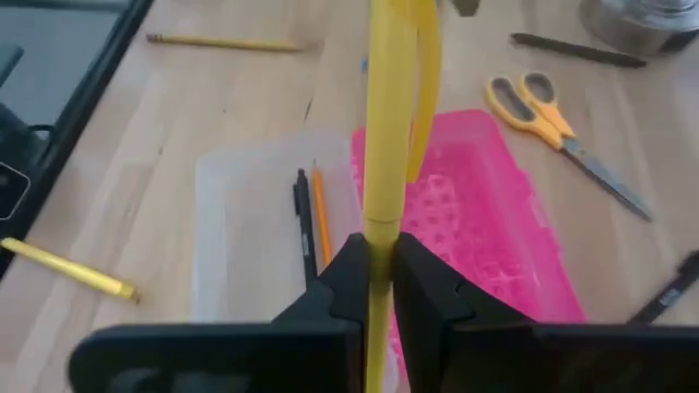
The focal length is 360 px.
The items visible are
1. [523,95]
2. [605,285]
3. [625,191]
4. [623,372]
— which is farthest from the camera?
[523,95]

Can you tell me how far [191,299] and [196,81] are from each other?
0.24m

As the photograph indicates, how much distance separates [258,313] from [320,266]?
0.195 ft

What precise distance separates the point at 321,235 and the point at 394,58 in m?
0.23

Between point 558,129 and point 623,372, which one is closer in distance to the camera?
point 623,372

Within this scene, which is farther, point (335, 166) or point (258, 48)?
point (258, 48)

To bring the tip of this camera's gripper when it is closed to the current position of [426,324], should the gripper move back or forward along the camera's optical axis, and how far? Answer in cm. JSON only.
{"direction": "back", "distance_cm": 3.8}

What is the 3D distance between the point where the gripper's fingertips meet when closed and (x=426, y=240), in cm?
19.9

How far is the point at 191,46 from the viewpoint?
0.42 metres

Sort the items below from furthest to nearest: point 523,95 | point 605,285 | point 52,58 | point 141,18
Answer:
point 141,18
point 52,58
point 523,95
point 605,285

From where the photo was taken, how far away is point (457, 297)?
6.7 cm

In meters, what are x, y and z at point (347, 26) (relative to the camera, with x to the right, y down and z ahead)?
(-0.001, -0.204, 0.427)

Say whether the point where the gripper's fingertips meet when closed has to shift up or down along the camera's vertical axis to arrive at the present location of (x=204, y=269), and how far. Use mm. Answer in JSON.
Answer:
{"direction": "down", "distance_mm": 42}

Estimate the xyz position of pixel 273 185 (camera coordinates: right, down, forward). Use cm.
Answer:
(-6.9, -1.0, 32.7)

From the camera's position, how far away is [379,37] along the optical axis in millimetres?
79

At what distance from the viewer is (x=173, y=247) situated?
0.30 meters

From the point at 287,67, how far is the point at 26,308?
32.3 centimetres

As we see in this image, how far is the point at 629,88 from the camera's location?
377mm

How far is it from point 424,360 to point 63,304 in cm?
32.4

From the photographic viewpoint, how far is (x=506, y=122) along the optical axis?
0.36 metres

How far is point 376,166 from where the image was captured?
9.0cm

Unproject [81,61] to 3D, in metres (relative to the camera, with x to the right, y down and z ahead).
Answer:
(-0.306, -0.153, 0.401)

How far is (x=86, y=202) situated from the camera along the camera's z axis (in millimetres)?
324

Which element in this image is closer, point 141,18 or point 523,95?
point 523,95

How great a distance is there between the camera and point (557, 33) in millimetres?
416

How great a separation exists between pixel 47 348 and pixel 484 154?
39.3cm

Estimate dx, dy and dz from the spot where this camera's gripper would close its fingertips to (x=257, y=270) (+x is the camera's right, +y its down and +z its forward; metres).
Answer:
(-0.086, 0.043, 0.180)
